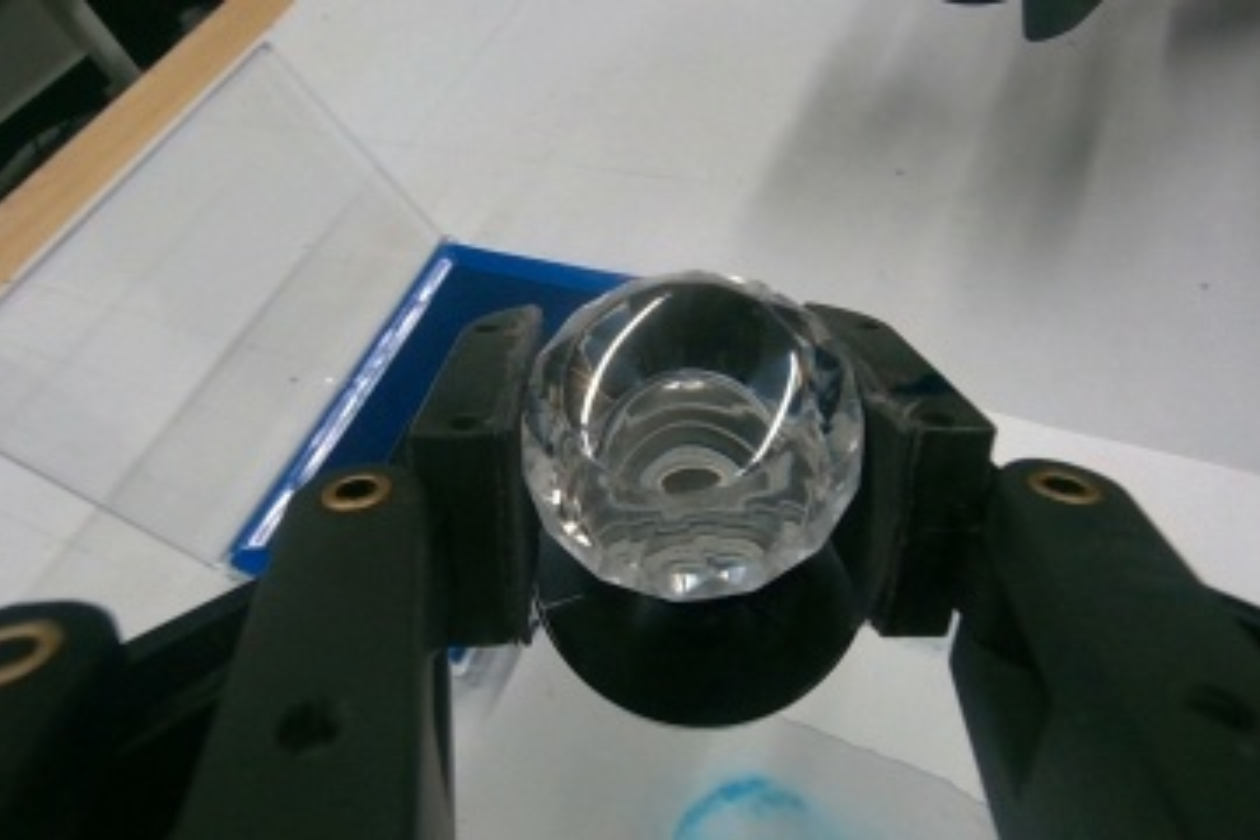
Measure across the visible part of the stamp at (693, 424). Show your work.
True span ≈ 4.3 cm
Opposite edges: (693, 274), (693, 600)
Apparent span = 600 - 274 = 326 px
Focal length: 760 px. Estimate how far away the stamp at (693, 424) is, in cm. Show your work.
Distance from the camera = focal length * true span / apparent span = 760 * 4.3 / 326 = 10.0 cm
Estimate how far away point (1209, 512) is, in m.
0.192
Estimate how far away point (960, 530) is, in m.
0.086
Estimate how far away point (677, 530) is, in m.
0.091
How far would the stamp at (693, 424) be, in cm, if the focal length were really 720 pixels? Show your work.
Distance from the camera = focal length * true span / apparent span = 720 * 4.3 / 326 = 9.5 cm
